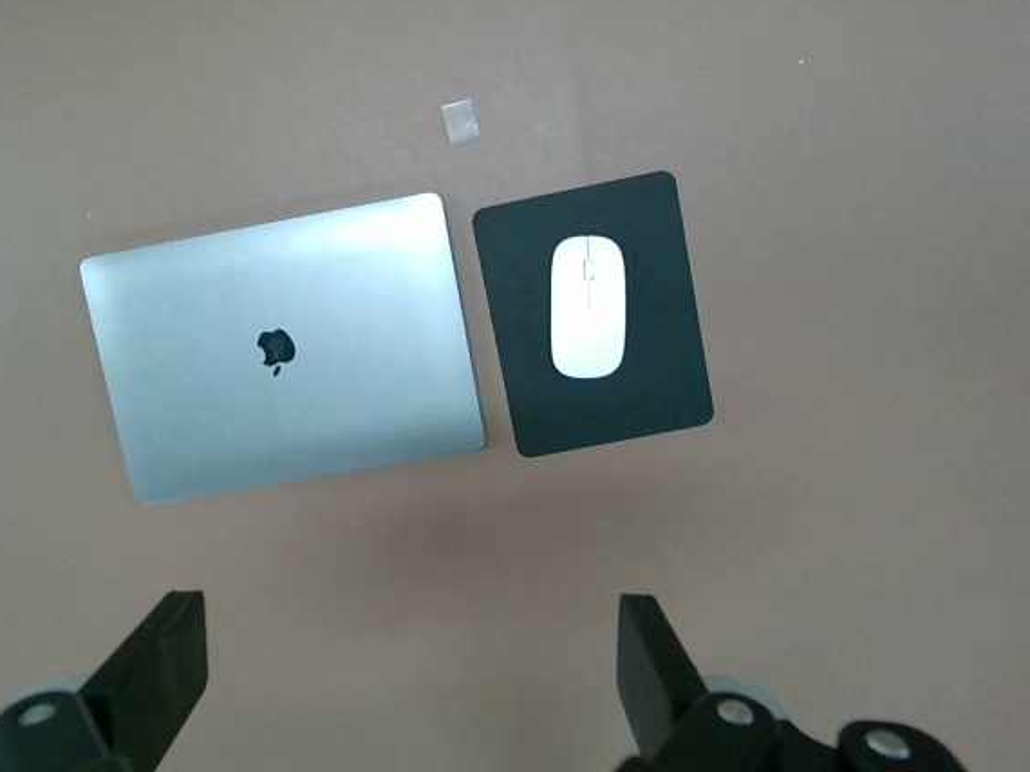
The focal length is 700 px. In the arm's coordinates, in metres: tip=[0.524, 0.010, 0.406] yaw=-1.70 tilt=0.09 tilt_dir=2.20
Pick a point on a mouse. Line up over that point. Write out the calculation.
Mouse: pixel (589, 304)
Going straight down, the gripper lands at: (476, 347)
Gap right in the image ≈ 0.091 m
Gap up in the image ≈ 0.034 m
Image right, in the arm's axes = (cos(yaw), sin(yaw)) = (cos(-1.70), sin(-1.70)) = (-0.129, -0.992)
Image up, in the arm's axes = (-sin(yaw), cos(yaw)) = (0.992, -0.129)
Move = gap right × image right + gap up × image up = 0.091 × (-0.129, -0.992) + 0.034 × (0.992, -0.129) = (0.022, -0.095) m
Goal = tip + move = (0.524, 0.010) + (0.022, -0.095) = (0.546, -0.085) m
Length of the move = √(0.022² + (-0.095)²) = 0.098 m
Lined up before moving (within 0.02 m)? 0.098 ≥ 0.02, so no
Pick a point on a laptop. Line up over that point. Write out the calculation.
Laptop: pixel (286, 348)
Going straight down, the gripper lands at: (476, 347)
Gap right in the image ≈ -0.154 m
Gap up in the image ≈ 0.003 m
Image right, in the arm's axes = (cos(yaw), sin(yaw)) = (cos(-1.70), sin(-1.70)) = (-0.129, -0.992)
Image up, in the arm's axes = (-sin(yaw), cos(yaw)) = (0.992, -0.129)
Move = gap right × image right + gap up × image up = -0.154 × (-0.129, -0.992) + 0.003 × (0.992, -0.129) = (0.023, 0.152) m
Goal = tip + move = (0.524, 0.010) + (0.023, 0.152) = (0.547, 0.162) m
Length of the move = √(0.023² + 0.152²) = 0.154 m
Lined up before moving (within 0.02 m)? 0.154 ≥ 0.02, so no
